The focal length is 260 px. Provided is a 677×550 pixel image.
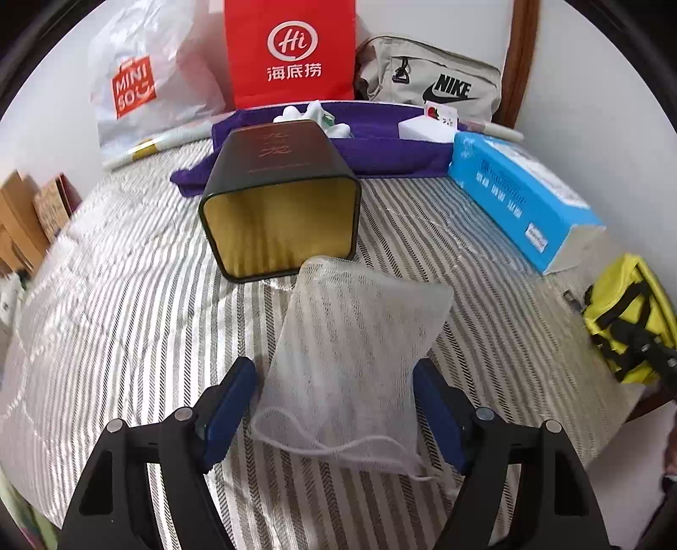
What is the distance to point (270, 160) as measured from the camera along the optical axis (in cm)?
12.1

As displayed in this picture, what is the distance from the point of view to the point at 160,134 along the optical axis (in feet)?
0.98

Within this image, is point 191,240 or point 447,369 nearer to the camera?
point 447,369

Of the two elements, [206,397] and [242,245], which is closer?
[206,397]

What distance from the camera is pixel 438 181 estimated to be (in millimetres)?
241

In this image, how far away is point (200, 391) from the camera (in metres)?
0.11

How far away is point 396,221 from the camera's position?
190 mm

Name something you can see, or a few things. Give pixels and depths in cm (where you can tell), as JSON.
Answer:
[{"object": "purple towel", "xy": [381, 144], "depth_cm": 21.2}, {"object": "Miniso bag", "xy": [144, 81]}, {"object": "white mesh drawstring pouch", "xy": [351, 351]}, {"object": "blue tissue pack", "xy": [521, 195], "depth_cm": 15.5}]

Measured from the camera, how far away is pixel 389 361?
0.12 m

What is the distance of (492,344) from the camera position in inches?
5.05

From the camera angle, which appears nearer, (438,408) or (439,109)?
(438,408)

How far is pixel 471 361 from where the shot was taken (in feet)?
0.40

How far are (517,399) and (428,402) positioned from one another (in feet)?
0.22

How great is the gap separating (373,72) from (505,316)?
1.618 ft

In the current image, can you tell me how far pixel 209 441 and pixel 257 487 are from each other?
0.144ft

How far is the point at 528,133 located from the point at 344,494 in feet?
2.83

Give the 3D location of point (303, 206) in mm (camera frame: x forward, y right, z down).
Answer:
(121, -15, -43)

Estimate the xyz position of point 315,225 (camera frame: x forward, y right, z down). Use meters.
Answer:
(0.132, -0.010, -0.036)
